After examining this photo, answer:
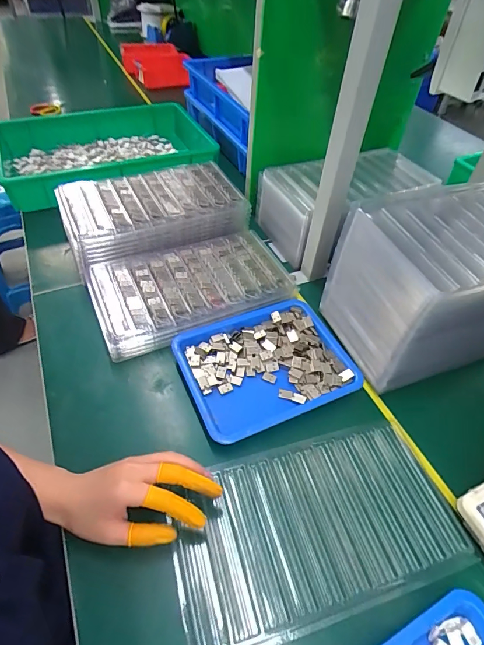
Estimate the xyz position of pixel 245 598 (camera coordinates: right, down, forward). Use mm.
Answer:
(4, 259, 356)

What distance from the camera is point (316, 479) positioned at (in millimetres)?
433

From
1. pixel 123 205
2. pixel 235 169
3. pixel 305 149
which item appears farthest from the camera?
pixel 305 149

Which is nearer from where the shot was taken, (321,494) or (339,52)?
(321,494)

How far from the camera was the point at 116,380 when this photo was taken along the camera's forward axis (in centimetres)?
51.0

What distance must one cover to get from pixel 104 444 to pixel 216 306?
0.795 feet

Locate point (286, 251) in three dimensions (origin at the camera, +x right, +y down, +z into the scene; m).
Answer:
(0.084, -0.133, 0.715)

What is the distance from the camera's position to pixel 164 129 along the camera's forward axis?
3.233 feet

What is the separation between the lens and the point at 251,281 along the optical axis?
604 mm

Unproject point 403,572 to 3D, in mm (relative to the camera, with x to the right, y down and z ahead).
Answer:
(159, 247, 374)

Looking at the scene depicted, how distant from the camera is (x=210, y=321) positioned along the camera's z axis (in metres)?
0.553

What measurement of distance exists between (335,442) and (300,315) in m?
0.193

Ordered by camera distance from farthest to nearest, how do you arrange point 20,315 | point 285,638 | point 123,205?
point 20,315 → point 123,205 → point 285,638

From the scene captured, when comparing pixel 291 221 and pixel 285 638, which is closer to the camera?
pixel 285 638

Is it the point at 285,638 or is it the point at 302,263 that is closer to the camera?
the point at 285,638

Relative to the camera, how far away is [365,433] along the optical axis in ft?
1.537

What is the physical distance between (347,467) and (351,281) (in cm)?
24.3

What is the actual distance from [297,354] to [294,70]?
0.640m

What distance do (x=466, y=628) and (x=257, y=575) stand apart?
0.630 feet

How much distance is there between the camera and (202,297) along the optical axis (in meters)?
0.578

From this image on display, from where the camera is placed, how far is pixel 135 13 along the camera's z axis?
5.748 feet

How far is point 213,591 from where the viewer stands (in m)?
0.359

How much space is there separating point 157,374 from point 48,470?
0.175 meters
